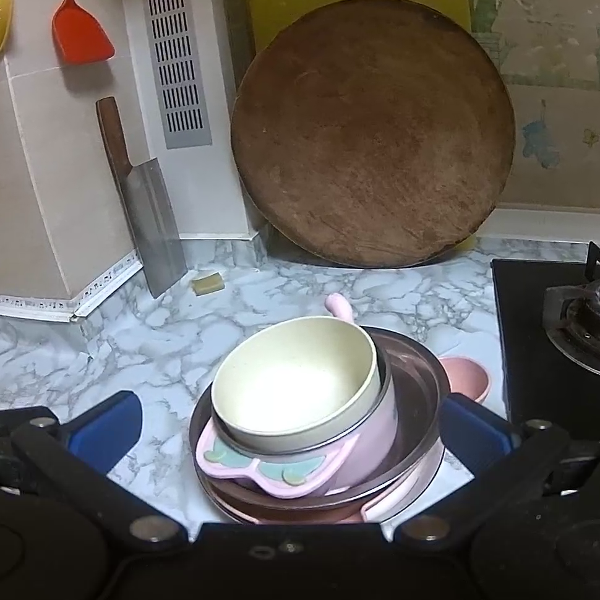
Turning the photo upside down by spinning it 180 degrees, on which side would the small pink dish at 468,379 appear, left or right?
left

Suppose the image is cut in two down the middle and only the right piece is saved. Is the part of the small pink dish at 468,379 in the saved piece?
yes

